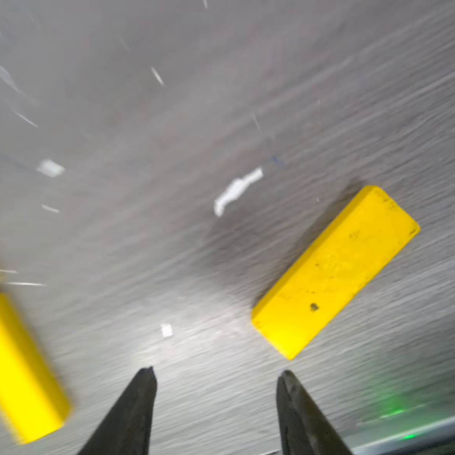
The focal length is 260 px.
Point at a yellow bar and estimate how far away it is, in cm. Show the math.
Pixel: (372, 229)
Opposite edges: (265, 337), (396, 204)
Apparent size = √((396 − 265)² + (337 − 204)²) = 187 px
True size ≈ 8.5 cm
Depth = focal length × true size ÷ apparent size = 260 × 8.5 ÷ 187 = 11.8 cm
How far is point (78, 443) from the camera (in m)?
0.18
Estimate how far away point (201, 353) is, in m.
0.16
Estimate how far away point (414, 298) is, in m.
0.14
